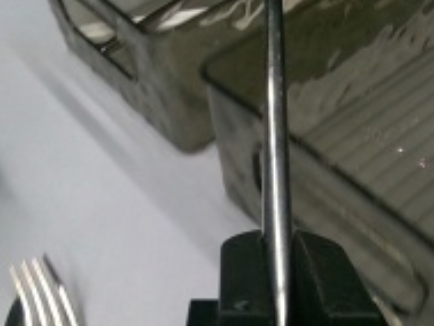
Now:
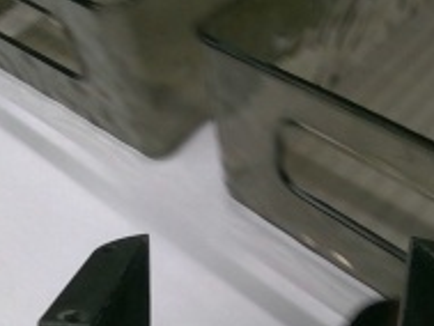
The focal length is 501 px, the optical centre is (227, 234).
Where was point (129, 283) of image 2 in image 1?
on the gripper
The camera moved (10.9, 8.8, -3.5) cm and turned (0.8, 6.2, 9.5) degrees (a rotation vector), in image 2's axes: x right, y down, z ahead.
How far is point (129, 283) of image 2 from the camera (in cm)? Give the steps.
In image 1: it moves with the camera, so can't triangulate
Depth by eye: about 8.7 cm
